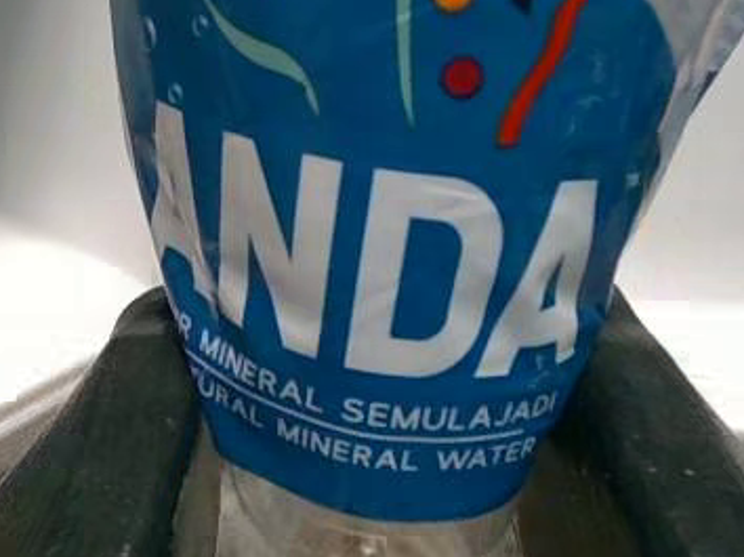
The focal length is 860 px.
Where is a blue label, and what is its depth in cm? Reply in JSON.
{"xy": [423, 297], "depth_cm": 6.0}
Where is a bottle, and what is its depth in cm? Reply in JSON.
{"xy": [391, 200], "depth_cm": 5.8}
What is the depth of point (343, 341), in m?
0.062
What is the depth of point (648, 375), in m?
0.069
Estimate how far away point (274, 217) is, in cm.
6.0
